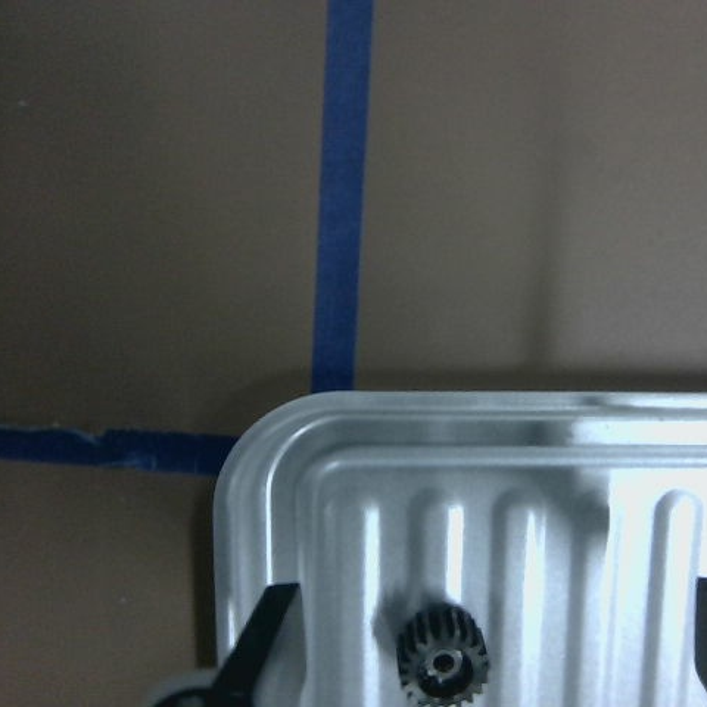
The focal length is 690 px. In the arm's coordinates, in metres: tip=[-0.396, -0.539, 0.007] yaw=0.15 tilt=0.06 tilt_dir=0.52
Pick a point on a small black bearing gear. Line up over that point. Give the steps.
Small black bearing gear: pixel (439, 647)
Spot straight below the gripper: (490, 582)
Gap right in the image ≈ -0.013 m
Gap up in the image ≈ -0.010 m
Image right, in the arm's axes = (cos(yaw), sin(yaw)) = (cos(0.15), sin(0.15)) = (0.989, 0.149)
Image up, in the arm's axes = (-sin(yaw), cos(yaw)) = (-0.149, 0.989)
Move = gap right × image right + gap up × image up = -0.013 × (0.989, 0.149) + (-0.010) × (-0.149, 0.989) = (-0.011, -0.012) m
Goal = tip + move = (-0.396, -0.539) + (-0.011, -0.012) = (-0.407, -0.551) m
Length of the move = √((-0.011)² + (-0.012)²) = 0.016 m
Lined up before the move (within 0.02 m)? 0.016 < 0.02, so yes
